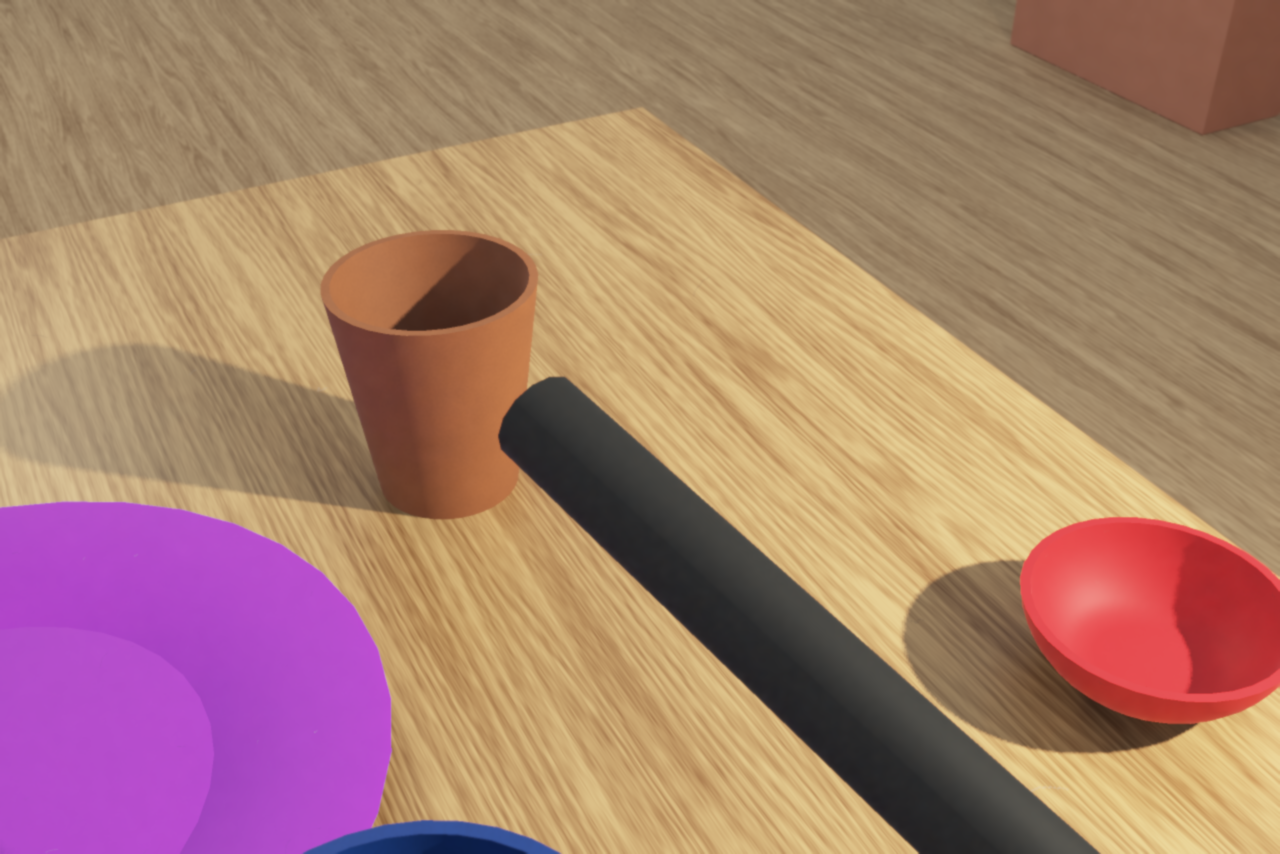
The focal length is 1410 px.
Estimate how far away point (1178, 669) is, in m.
0.43
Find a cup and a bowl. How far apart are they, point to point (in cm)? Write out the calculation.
Cup: pixel (435, 375), depth ≈ 45.4 cm
Bowl: pixel (1155, 618), depth ≈ 45.0 cm
Difference in the image plane ≈ 24.3 cm
Depth difference = 45.4 - 45.0 = 0.4 cm
Total distance = sqrt(difference in the image plane^2 + depth difference^2) = sqrt(24.3^2 + 0.4^2) = 24.3 cm
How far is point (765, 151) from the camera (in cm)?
236.9
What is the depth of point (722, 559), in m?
0.27
